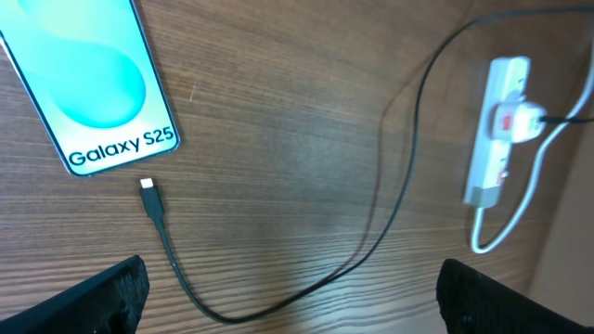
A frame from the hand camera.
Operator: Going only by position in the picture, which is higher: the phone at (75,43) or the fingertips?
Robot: the phone at (75,43)
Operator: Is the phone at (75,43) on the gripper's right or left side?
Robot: left
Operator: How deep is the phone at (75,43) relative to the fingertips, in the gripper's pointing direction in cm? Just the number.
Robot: 11.8
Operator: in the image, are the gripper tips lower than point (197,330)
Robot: no
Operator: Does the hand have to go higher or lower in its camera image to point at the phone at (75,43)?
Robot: up
